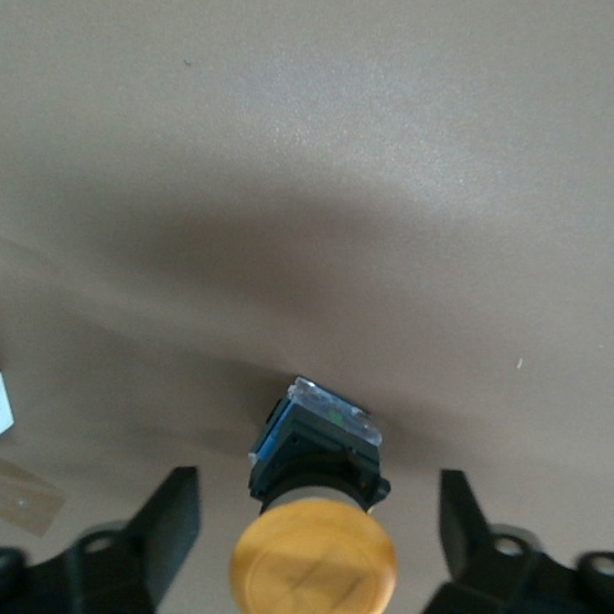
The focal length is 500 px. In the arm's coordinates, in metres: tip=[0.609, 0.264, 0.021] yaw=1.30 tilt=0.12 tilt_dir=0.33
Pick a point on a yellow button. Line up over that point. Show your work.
Yellow button: pixel (315, 555)
Where the gripper would land: (322, 450)
Gap right in the picture ≈ -0.002 m
Gap up in the picture ≈ 0.017 m, after correcting for the viewing angle (in raw pixels, the point is below the landing spot)
Picture right, in the arm's axes = (cos(yaw), sin(yaw)) = (cos(1.30), sin(1.30)) = (0.267, 0.964)
Picture up, in the arm's axes = (-sin(yaw), cos(yaw)) = (-0.964, 0.267)
Move = gap right × picture right + gap up × picture up = -0.002 × (0.267, 0.964) + 0.017 × (-0.964, 0.267) = (-0.017, 0.003) m
New position = tip + move = (0.609, 0.264) + (-0.017, 0.003) = (0.592, 0.267) m
Distance to move = √((-0.017)² + 0.003²) = 0.017 m
Lined up before moving (within 0.02 m)? 0.017 < 0.02, so yes
